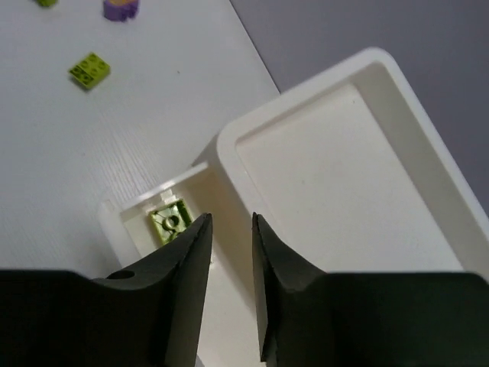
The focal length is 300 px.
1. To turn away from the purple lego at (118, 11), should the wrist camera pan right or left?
right
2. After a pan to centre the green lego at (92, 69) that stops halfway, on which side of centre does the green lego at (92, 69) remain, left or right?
left
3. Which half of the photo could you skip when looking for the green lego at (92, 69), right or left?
right
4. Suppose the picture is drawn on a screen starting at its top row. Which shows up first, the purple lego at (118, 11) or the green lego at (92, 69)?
the purple lego
